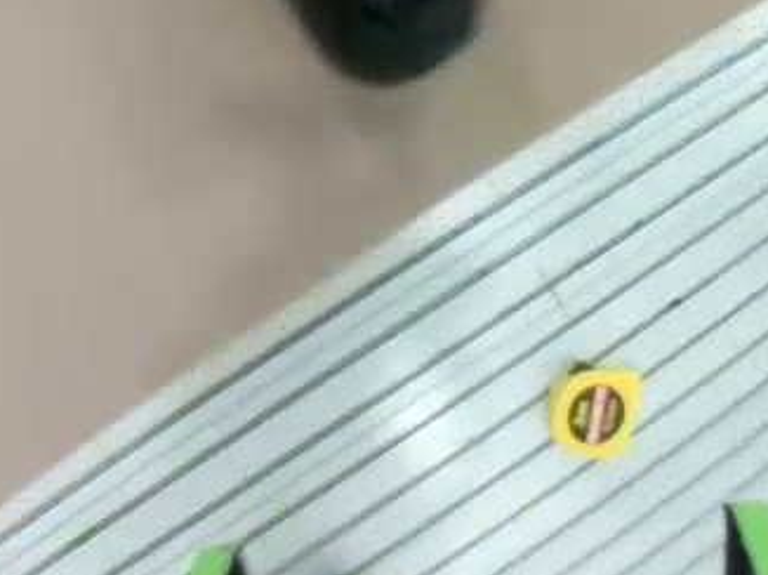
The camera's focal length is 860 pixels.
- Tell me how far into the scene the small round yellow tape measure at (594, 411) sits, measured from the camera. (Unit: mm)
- around 538 millimetres
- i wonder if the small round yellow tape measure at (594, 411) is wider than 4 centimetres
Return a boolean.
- true
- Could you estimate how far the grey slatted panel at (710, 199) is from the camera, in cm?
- around 55.7 centimetres
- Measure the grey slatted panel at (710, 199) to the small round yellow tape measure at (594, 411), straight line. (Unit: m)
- around 0.162 metres
